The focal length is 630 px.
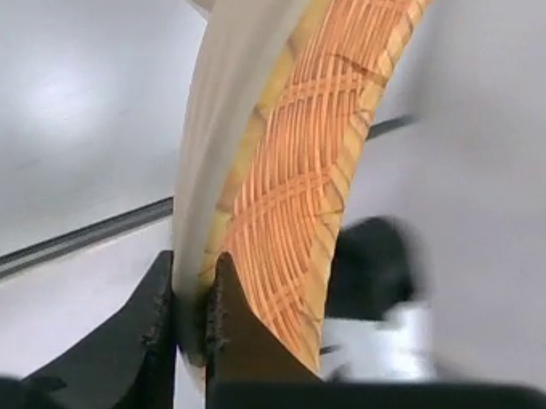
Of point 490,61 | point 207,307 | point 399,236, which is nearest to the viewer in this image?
point 207,307

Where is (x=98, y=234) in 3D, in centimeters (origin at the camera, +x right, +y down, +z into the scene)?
(-12.2, 2.1, 43.2)

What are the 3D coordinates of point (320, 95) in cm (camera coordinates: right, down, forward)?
(1.3, -3.1, 17.8)

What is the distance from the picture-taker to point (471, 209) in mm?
749

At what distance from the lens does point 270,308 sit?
174 millimetres

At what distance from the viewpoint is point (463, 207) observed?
75.5 centimetres

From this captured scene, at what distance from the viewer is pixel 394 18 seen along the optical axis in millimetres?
190

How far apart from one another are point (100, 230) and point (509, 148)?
0.470 m

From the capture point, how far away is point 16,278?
0.384 metres

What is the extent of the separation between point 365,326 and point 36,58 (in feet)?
0.992

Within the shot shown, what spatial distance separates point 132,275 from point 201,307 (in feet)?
1.253

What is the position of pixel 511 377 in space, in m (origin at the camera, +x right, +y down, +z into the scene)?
(0.283, 0.207, 0.780)

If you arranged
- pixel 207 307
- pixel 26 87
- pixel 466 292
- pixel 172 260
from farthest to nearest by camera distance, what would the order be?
pixel 466 292
pixel 26 87
pixel 172 260
pixel 207 307

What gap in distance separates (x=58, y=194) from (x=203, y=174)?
305 millimetres

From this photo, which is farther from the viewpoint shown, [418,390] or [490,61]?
[490,61]

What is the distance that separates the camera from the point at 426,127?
2.466ft

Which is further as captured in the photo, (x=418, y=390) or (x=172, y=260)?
(x=172, y=260)

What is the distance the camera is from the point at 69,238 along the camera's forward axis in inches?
16.27

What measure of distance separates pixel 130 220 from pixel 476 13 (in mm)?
445

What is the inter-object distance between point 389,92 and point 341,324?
345mm

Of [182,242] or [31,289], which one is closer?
[182,242]

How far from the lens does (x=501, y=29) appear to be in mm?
671

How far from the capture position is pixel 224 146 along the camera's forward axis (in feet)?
0.365
